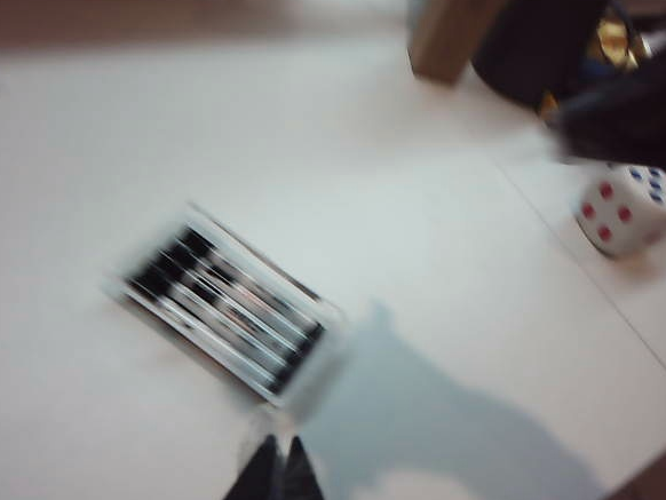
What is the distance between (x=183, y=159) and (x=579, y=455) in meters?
0.44

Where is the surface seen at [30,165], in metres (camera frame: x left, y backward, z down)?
(0.259, -0.446, -0.073)

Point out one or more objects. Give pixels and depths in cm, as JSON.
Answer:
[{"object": "blurred box", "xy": [324, 312], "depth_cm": 44.2}, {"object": "white dice", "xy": [629, 208], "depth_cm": 57.1}]

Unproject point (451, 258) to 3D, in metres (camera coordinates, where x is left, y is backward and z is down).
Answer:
(-0.121, -0.532, 0.008)

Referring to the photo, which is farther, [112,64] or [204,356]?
[112,64]

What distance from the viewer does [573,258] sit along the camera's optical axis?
0.59 metres

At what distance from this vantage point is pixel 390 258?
1.669ft

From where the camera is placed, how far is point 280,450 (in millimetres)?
380

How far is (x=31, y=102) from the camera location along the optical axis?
0.48 metres

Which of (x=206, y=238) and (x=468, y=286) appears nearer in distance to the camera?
(x=206, y=238)

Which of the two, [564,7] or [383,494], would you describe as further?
[564,7]

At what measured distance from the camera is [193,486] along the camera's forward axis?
1.147 ft

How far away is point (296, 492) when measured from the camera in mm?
81

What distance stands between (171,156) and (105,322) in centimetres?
17.9

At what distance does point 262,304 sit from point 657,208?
0.43 meters

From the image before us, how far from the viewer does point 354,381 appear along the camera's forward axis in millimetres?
425

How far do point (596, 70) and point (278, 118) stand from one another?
48.8 cm

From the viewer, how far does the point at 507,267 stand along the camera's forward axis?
1.800 feet
